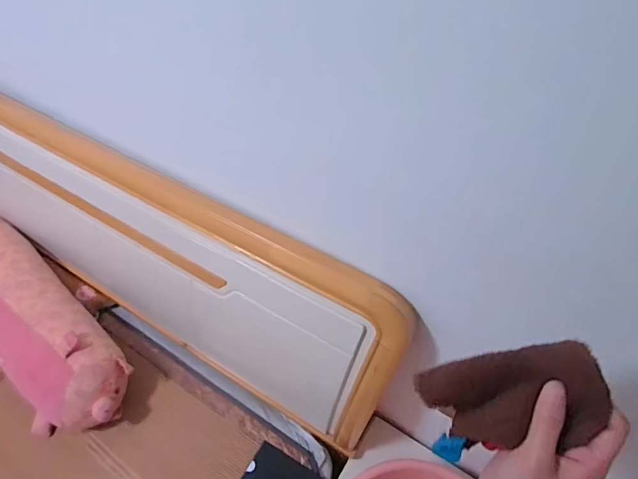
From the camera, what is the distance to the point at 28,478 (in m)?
0.936

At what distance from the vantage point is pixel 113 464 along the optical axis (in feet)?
3.167

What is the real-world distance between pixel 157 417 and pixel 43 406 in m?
0.290

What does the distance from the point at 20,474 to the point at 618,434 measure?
4.013 ft

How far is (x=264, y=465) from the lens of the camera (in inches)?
38.45

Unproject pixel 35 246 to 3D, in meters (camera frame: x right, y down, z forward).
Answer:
(-0.897, 0.026, 1.259)

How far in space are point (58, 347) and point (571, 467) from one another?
3.351 ft

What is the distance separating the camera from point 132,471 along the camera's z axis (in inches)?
37.99

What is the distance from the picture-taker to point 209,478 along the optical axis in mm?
968

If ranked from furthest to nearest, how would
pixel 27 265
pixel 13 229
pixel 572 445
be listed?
pixel 13 229, pixel 27 265, pixel 572 445

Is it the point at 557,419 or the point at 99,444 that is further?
the point at 99,444

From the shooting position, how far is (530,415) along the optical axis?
0.327 m

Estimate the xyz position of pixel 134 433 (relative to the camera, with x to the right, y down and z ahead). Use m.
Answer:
(-0.477, 0.500, 1.012)

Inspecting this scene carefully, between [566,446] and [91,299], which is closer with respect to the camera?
[566,446]

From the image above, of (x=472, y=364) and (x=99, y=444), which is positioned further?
(x=99, y=444)

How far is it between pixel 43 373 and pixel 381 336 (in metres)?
0.869

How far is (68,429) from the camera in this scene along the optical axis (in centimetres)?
99.3

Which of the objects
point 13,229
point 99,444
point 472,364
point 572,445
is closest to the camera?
point 572,445

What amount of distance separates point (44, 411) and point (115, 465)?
23.6 cm

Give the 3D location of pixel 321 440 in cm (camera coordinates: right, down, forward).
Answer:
(0.2, 49.9, 101.0)

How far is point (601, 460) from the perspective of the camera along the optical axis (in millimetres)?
310

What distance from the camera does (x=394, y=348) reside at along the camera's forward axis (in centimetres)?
68.7

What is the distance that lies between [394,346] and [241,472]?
569mm
